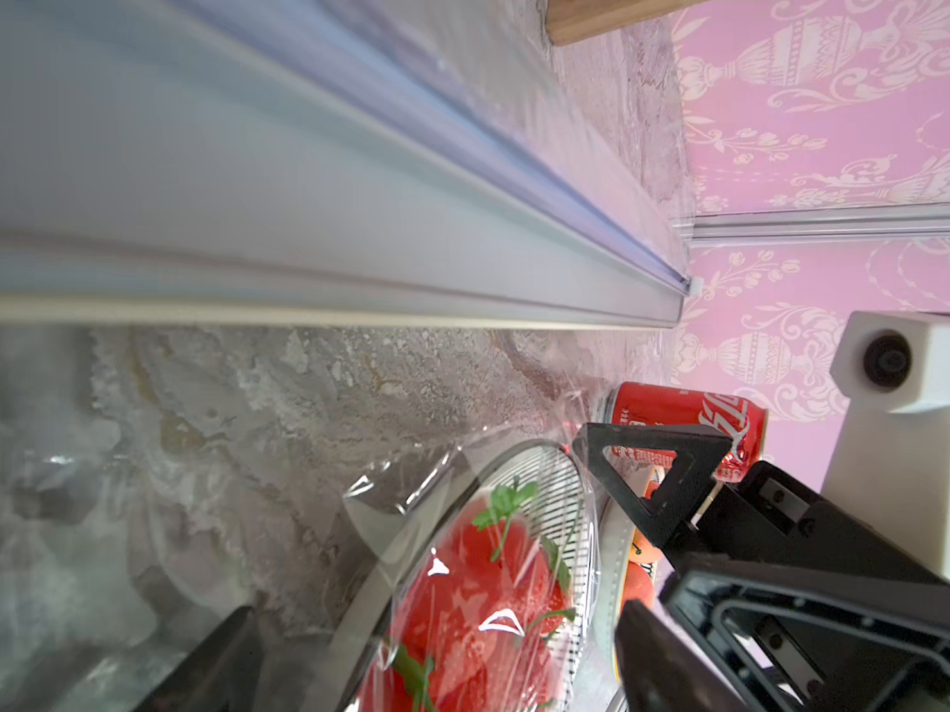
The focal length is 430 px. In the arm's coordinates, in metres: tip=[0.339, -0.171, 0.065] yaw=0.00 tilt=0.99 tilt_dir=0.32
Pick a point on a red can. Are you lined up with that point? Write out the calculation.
Red can: pixel (635, 405)
Where the gripper would land if it went straight down: (292, 543)
Gap right in the picture ~ 0.324 m
Gap up in the picture ~ -0.029 m, ignoring height (the point only appears above the landing spot because of the viewpoint)
Picture right, in the arm's axes = (cos(yaw), sin(yaw)) = (cos(0.00), sin(0.00)) = (1.000, 0.000)
Picture up, in the arm's axes = (-sin(yaw), cos(yaw)) = (0.000, 1.000)
Move = gap right * picture right + gap up * picture up = 0.324 * (1.000, 0.000) + (-0.029) * (0.000, 1.000) = (0.324, -0.029) m
New position = tip + move = (0.339, -0.171) + (0.324, -0.029) = (0.663, -0.200) m
Distance to move = sqrt(0.324**2 + (-0.029)**2) = 0.325 m
Lined up (within 0.02 m)? 0.325 >= 0.02, so no
